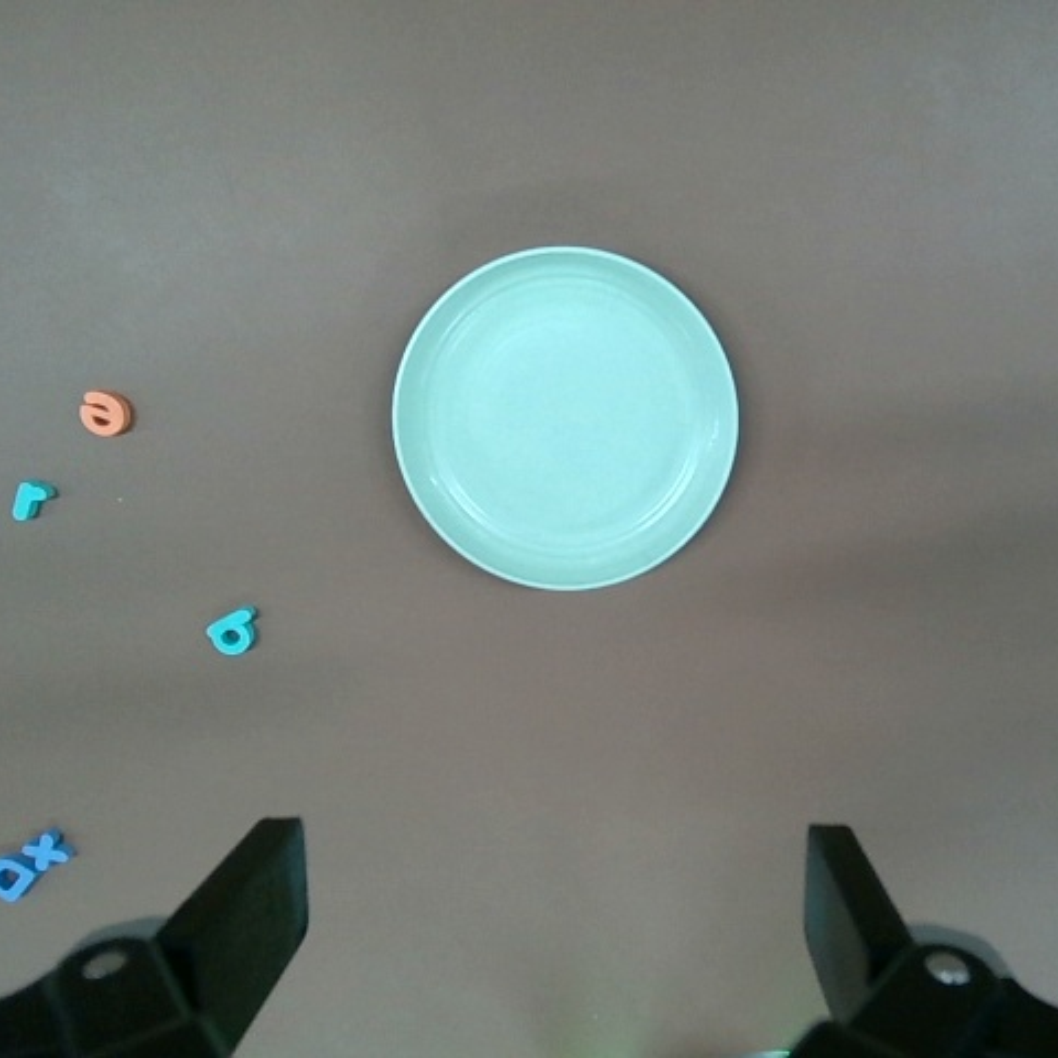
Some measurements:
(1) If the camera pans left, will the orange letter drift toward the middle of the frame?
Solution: yes
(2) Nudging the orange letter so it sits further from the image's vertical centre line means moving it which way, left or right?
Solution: left
